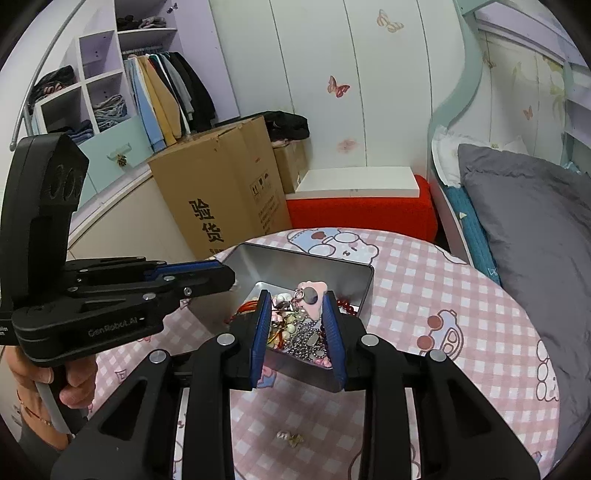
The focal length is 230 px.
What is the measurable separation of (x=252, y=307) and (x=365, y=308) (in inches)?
4.92

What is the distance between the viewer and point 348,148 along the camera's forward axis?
4.020ft

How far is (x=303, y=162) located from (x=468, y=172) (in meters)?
0.89

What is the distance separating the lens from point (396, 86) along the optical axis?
0.90 meters

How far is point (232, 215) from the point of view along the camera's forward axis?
33.34 inches

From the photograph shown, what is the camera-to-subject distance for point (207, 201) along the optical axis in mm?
832

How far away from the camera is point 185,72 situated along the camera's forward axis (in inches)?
35.73

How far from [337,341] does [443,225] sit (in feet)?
3.41

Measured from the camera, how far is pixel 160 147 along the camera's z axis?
35.31 inches

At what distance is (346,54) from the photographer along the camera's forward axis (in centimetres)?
86.7

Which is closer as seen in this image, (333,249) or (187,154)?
(333,249)

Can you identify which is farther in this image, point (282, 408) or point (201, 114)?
point (201, 114)

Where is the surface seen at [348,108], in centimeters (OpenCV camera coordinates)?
(29.4, -71.7, 107.5)

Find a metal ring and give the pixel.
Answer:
(299, 295)

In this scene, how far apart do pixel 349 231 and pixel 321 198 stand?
2.756 ft

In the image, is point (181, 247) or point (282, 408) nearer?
point (282, 408)

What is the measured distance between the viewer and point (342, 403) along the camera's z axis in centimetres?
15.0

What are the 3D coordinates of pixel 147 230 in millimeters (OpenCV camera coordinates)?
(-645, -43, 853)
